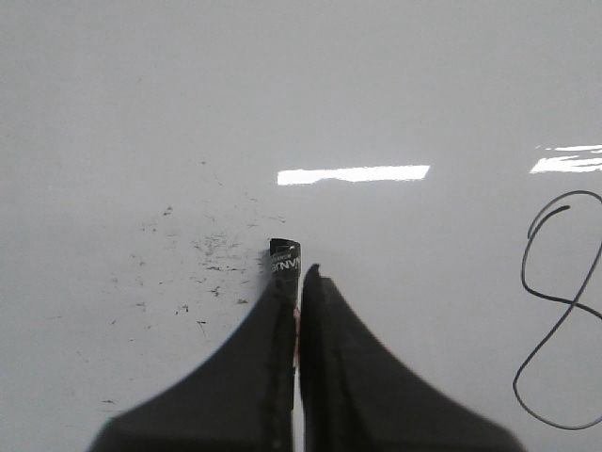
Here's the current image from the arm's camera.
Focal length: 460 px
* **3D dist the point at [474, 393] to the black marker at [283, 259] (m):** 0.172
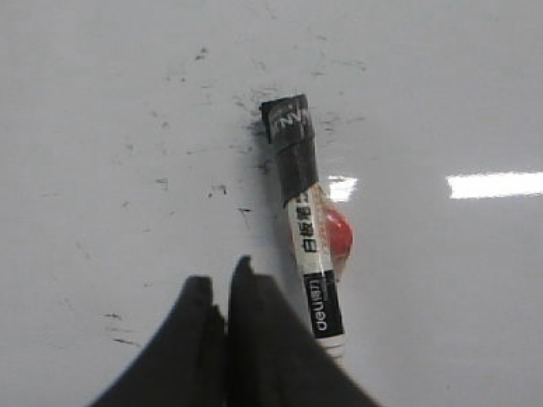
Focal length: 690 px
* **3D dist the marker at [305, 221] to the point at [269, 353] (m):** 0.218
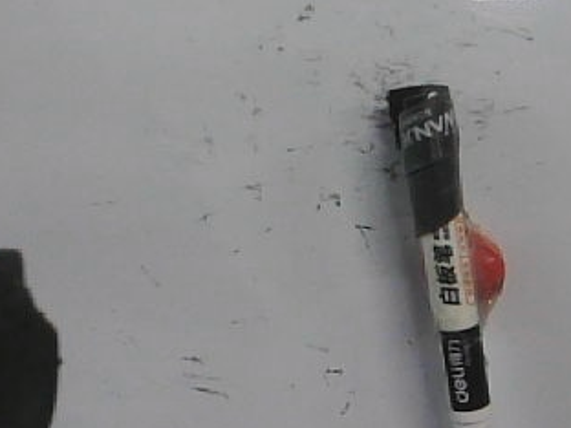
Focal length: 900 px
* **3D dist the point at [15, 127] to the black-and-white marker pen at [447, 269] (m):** 0.163
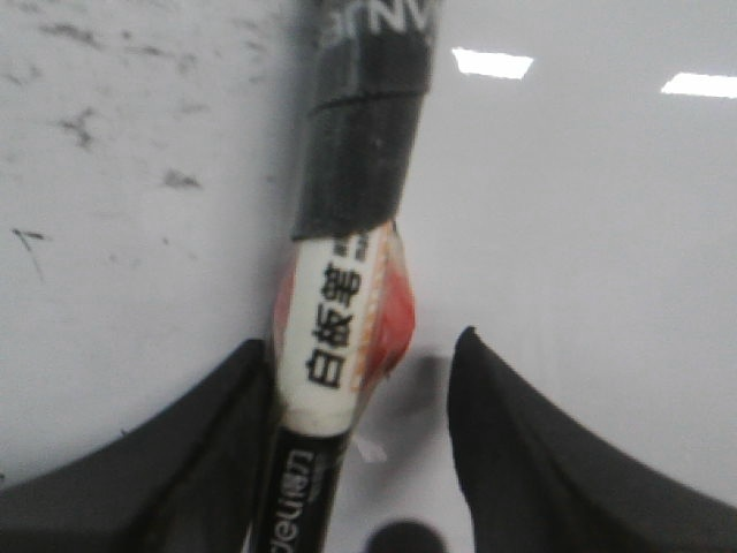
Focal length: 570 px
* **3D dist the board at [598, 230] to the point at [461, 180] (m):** 0.034
